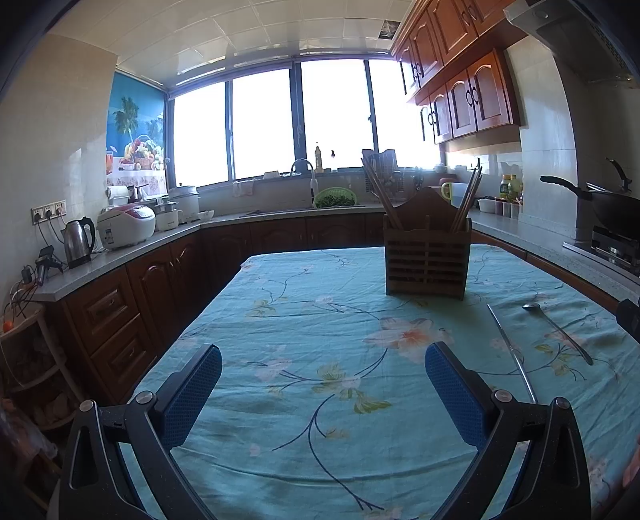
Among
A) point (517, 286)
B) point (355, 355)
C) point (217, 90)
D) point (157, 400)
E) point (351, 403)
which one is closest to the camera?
point (157, 400)

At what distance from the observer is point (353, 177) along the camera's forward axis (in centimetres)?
179.3

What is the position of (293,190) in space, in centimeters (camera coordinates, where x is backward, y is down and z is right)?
(-186.7, -65.0, -22.0)

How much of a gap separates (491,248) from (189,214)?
1.821 m

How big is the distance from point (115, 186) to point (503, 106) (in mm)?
2299

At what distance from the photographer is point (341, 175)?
180.5cm

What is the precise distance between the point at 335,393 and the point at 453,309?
24.0 cm

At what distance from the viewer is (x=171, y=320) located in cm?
104.7

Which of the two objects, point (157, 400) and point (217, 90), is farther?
point (217, 90)

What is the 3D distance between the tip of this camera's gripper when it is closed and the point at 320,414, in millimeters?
111

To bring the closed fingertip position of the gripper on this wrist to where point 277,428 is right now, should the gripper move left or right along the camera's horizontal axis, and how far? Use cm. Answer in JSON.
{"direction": "left", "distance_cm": 3.8}

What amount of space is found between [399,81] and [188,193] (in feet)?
6.500

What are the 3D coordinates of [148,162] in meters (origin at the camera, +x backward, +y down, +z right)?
(-1.465, -0.874, -1.362)

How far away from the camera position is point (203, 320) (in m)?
0.393

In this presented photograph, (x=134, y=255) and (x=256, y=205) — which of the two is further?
(x=256, y=205)

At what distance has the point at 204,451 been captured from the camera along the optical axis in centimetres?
15.4

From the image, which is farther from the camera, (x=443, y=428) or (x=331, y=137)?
(x=331, y=137)

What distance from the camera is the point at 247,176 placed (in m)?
1.991

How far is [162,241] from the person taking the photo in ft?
3.340

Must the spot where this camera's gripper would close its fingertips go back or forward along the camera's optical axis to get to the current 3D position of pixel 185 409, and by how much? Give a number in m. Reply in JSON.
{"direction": "back", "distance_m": 0.059}

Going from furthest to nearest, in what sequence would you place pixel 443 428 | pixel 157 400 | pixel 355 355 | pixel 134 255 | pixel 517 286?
pixel 134 255 → pixel 517 286 → pixel 355 355 → pixel 443 428 → pixel 157 400

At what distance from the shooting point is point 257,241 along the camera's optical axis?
57.20 inches

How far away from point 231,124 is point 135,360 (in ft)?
6.546

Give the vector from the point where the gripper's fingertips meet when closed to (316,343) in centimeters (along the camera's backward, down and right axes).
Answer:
(-18.0, 5.3, -0.7)

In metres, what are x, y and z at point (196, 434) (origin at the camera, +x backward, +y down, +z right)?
(-0.171, 0.144, -0.114)

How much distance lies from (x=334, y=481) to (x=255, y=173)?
2185 millimetres

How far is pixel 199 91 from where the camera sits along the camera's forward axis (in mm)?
1719
